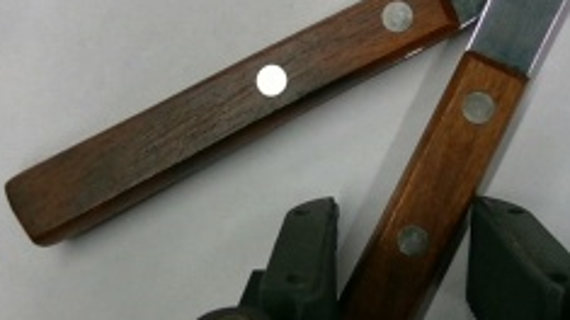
Can you estimate how wide the wooden handle at [110, 173] actually is?
Answer: ~0.6 inches
length the wooden handle at [110, 173] please
Answer: ~3.8 inches
What's the camera's distance to the wooden handle at [110, 173]?
Answer: ~4.2 inches
